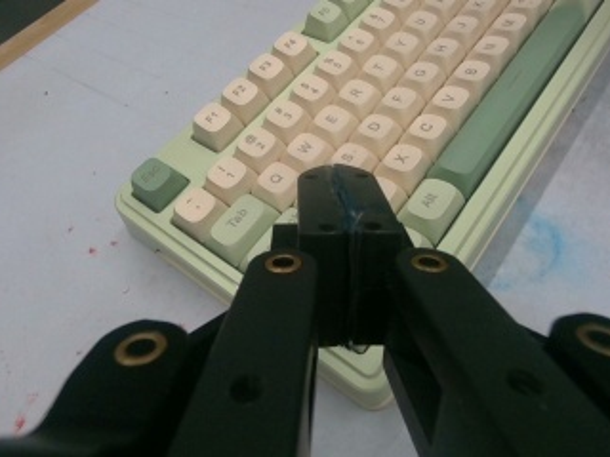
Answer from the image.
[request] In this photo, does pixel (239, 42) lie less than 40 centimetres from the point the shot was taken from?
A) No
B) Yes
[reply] B
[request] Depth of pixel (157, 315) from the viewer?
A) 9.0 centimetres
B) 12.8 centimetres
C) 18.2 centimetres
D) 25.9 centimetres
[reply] C
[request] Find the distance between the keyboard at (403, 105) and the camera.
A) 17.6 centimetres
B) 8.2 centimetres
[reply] A
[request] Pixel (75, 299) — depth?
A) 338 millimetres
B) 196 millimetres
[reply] B
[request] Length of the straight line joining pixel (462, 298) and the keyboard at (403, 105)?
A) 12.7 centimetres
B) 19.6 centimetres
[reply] A
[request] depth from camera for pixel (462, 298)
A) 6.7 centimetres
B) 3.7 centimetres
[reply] A
